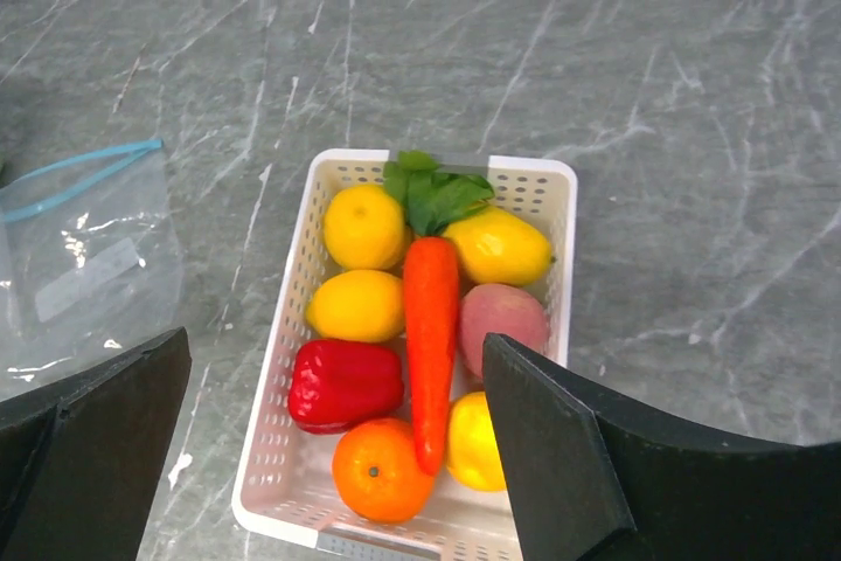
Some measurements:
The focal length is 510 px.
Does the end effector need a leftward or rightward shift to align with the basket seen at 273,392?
left
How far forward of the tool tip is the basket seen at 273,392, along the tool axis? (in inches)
4.0
